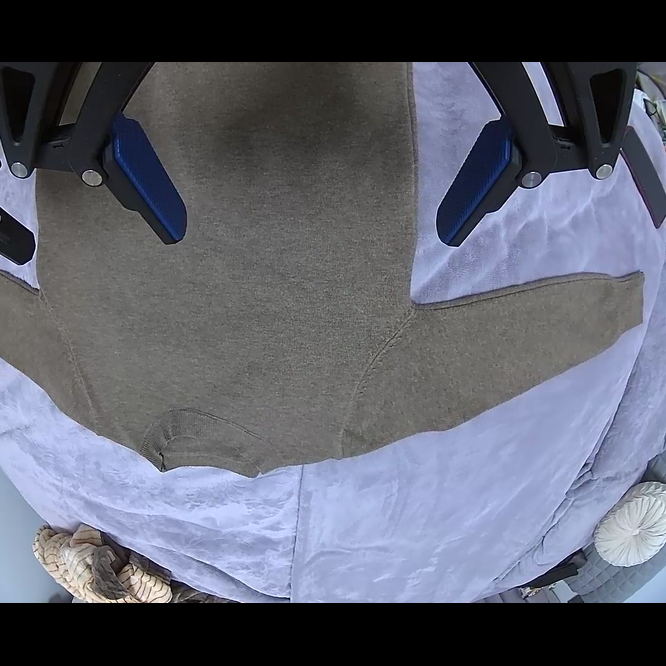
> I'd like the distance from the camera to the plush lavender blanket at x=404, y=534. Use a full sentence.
From where the picture was taken, the plush lavender blanket at x=404, y=534 is about 399 millimeters away.
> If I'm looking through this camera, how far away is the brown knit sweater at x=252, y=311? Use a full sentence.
Seen from the camera, the brown knit sweater at x=252, y=311 lies at a depth of 266 millimeters.
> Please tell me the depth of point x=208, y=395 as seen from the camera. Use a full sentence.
The camera depth at point x=208, y=395 is 294 millimeters.
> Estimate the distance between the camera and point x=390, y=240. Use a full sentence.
From the look of it, point x=390, y=240 is 251 millimeters from the camera.
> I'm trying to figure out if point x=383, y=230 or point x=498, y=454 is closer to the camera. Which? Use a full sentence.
Out of point x=383, y=230 and point x=498, y=454, closest to the camera is point x=383, y=230.
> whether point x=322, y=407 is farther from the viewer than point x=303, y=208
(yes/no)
yes
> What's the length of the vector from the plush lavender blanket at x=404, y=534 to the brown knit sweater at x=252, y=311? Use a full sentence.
The distance separating the plush lavender blanket at x=404, y=534 and the brown knit sweater at x=252, y=311 is roughly 420 millimeters.
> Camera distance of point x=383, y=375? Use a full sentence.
Point x=383, y=375 appears at a camera distance of 300 millimeters.
